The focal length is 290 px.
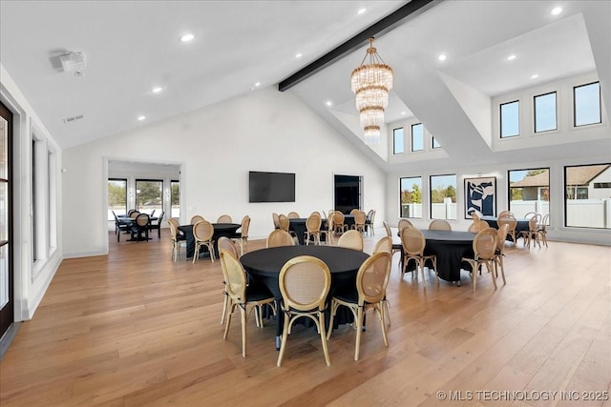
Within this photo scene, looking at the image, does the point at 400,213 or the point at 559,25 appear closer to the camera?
the point at 559,25

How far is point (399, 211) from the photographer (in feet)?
43.4

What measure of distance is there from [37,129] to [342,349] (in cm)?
500

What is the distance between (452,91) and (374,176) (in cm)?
561

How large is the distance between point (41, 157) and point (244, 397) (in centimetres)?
529

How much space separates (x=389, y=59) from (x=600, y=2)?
3838 millimetres

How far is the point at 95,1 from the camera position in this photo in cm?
197

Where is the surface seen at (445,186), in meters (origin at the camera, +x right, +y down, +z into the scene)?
(5.73, -0.70, 11.95)

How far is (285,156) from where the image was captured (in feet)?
34.2

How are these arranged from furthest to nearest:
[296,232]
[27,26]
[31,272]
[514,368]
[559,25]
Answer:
[296,232] → [559,25] → [31,272] → [514,368] → [27,26]

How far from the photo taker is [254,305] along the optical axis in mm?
2670

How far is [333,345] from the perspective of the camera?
274 centimetres

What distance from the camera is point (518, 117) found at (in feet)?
30.2

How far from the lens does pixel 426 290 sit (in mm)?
4375

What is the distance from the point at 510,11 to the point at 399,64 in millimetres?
2608

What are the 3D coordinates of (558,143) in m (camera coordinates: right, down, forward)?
(7.26, -1.72, 8.35)

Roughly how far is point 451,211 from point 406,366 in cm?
1073

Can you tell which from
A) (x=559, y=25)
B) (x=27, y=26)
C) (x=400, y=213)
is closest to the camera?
(x=27, y=26)

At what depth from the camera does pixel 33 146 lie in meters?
4.75

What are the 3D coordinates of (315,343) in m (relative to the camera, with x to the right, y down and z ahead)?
(0.10, 1.33, 2.77)

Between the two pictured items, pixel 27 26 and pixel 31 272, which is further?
pixel 31 272

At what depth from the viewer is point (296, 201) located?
10.7m

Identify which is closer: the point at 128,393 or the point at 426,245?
the point at 128,393
